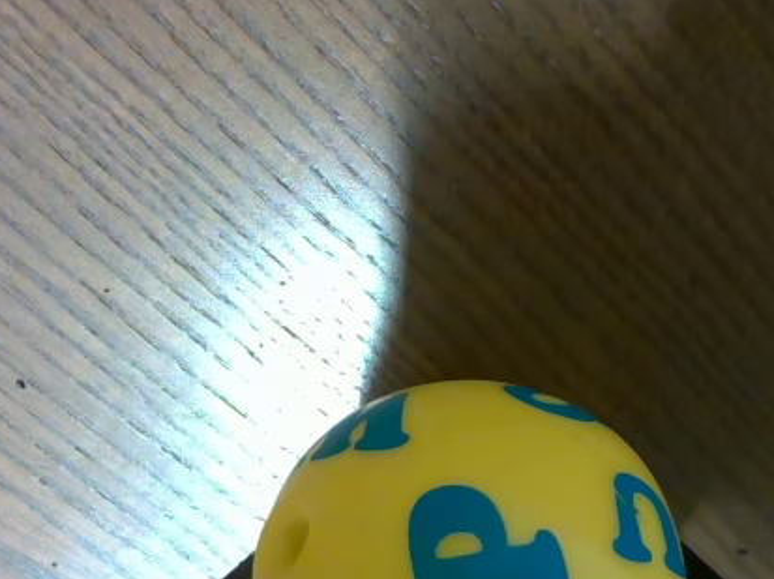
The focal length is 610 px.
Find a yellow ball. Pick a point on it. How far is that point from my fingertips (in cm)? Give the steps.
Where the fingertips would meet: at (459, 549), depth ~ 9.5 cm
Yellow ball: at (469, 549), depth ~ 5.9 cm
Ahead = object depth - fingertip depth = 5.9 - 9.5 = -3.6 cm
Right of the fingertips ~ 0.1 cm
Down from the fingertips ~ -1.3 cm
Straight-line distance = sqrt(ahead**2 + right**2 + down**2) = sqrt((-3.6)**2 + 0.1**2 + (-1.3)**2) = 3.8 cm
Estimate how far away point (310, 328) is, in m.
0.101
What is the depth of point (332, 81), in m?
0.086
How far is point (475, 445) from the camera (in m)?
0.065
